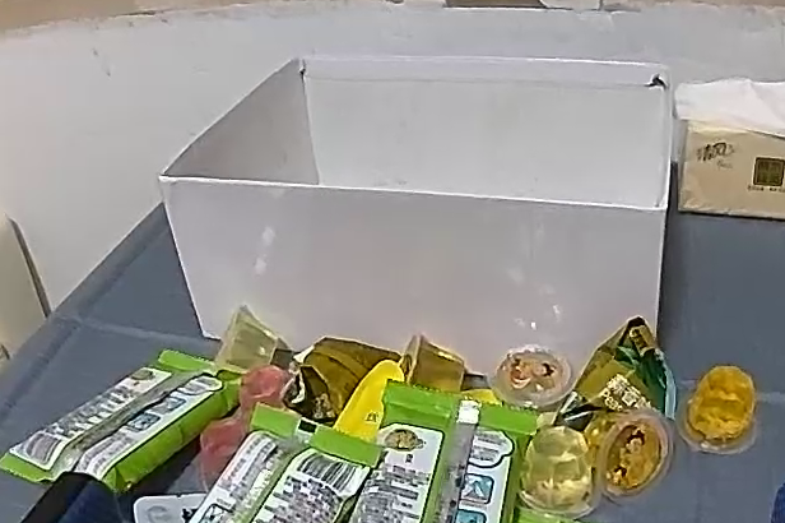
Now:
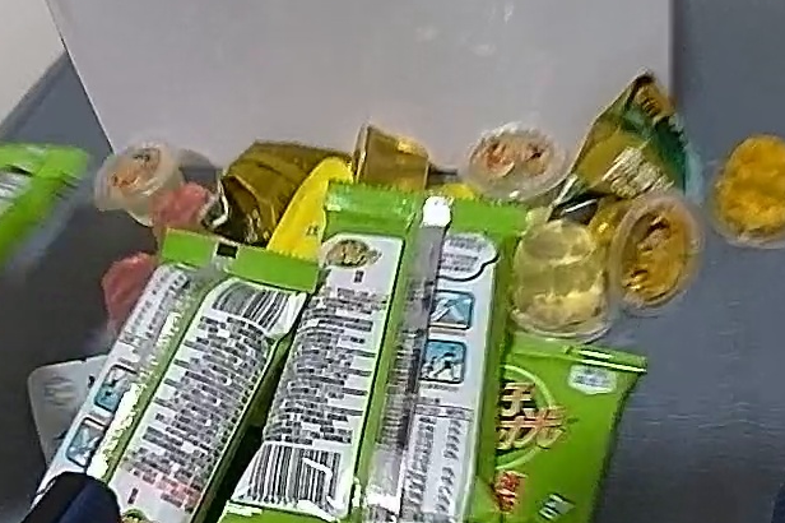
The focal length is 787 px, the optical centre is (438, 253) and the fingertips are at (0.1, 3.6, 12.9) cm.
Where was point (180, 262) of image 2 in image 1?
[269, 431]
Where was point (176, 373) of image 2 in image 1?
[266, 515]
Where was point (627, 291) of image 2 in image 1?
[609, 483]
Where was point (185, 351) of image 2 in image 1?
[274, 500]
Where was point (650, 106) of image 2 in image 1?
[639, 341]
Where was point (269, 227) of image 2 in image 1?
[336, 409]
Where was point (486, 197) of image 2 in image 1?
[507, 403]
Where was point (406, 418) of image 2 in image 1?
out of view
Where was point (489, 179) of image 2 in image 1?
[511, 388]
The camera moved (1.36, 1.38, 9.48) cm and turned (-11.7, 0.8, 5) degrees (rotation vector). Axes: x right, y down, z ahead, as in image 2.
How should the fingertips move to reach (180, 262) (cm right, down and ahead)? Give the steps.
Same point in image 1: (269, 431)
Lens distortion: small
With the camera's turn undone = (269, 431) rotated by (11.7, -0.8, -5) degrees = (271, 282)
Parallax in x = 271 - 180 = 91 px
Pixels from centre = 271 - 438 = -167 px
Depth = (focal length · move right - pixels from centre · move ahead) / parallax = (787 · 1.36 - (-167) · 9.48) / 91 = (1070.32 - (-1583.16)) / 91 = 2653.48 / 91 = 29.2 cm
Right of the camera ≈ -9.9 cm
Down from the camera ≈ 0.3 cm
From the fingertips = (right, down, depth) - fingertips = (-9.9, 0.3, 29.2) - (0.1, 3.6, 12.9) = (-10.0, -3.3, 16.3) cm
Would closing now pinch that exact spot? no
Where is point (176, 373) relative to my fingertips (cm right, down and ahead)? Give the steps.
Same point in image 1: (266, 515)
Lens distortion: noticeable, but triangulation still works here
With the camera's turn undone = (266, 515) rotated by (11.7, -0.8, -5) degrees = (278, 360)
Parallax in x = 278 - 176 = 102 px
Pixels from centre = 278 - 438 = -160 px
Depth = (focal length · move right - pixels from centre · move ahead) / parallax = (787 · 1.36 - (-160) · 9.48) / 102 = (1070.32 - (-1516.8)) / 102 = 2587.12 / 102 = 25.4 cm
Right of the camera ≈ -8.9 cm
Down from the camera ≈ 4.0 cm
From the fingertips = (right, down, depth) - fingertips = (-8.9, 4.0, 25.4) - (0.1, 3.6, 12.9) = (-9.0, 0.4, 12.5) cm
Would closing now pinch that exact spot? no
